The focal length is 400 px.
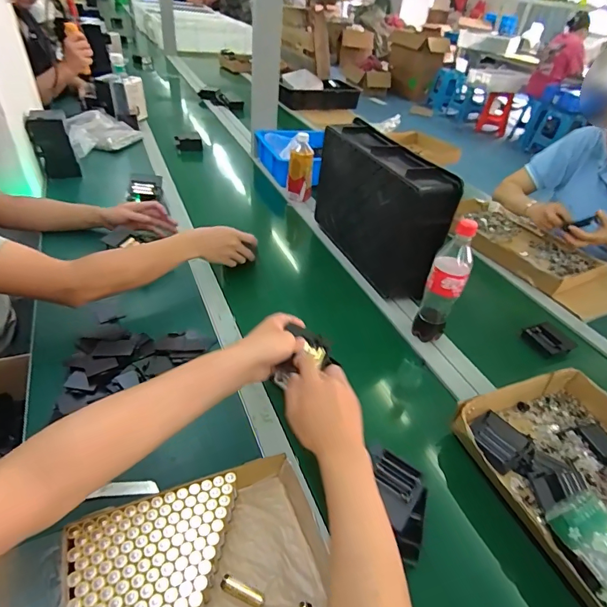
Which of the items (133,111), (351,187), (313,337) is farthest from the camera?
(133,111)

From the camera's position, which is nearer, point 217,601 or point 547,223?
point 217,601

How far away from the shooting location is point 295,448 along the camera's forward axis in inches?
23.00

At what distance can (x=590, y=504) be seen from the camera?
1.452ft

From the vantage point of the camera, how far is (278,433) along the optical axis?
611mm

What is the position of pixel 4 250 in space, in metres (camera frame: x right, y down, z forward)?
(-0.451, -0.078, 0.627)

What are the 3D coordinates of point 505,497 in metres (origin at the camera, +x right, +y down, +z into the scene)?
(0.261, 0.251, 0.504)

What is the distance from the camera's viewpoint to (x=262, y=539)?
0.47 meters

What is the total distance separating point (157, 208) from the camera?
988mm

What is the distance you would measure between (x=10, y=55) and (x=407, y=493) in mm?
1403

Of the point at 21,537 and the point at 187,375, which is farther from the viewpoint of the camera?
the point at 187,375

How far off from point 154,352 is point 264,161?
3.109 feet

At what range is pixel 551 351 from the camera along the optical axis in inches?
31.99

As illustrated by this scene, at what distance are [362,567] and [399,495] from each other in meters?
0.17

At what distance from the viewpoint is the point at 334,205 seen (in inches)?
40.24

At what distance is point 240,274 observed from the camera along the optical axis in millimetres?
1654

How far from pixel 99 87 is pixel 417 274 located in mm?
1484

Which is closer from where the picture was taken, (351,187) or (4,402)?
(4,402)

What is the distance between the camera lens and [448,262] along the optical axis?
73.0 cm

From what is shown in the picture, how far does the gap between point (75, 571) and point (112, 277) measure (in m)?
0.46

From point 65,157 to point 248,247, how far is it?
70.9 cm

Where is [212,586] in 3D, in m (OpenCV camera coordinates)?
(-0.099, 0.311, 0.430)

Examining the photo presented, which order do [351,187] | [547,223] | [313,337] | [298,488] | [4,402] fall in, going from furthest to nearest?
[547,223], [351,187], [4,402], [313,337], [298,488]
